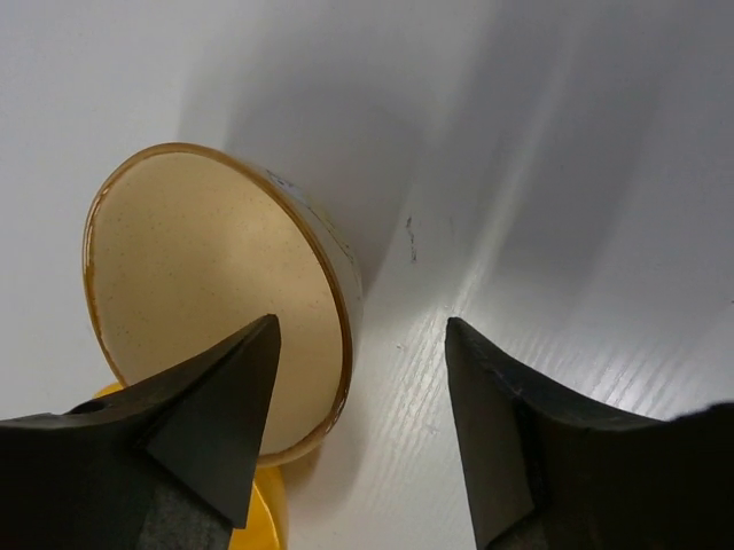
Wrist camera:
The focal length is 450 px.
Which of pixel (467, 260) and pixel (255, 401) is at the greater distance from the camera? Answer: Pixel (467, 260).
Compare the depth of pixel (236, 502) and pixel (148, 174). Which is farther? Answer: Pixel (148, 174).
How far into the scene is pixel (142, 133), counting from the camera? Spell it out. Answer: Twenty-two centimetres.
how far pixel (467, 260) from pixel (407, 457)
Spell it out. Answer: Ten centimetres.
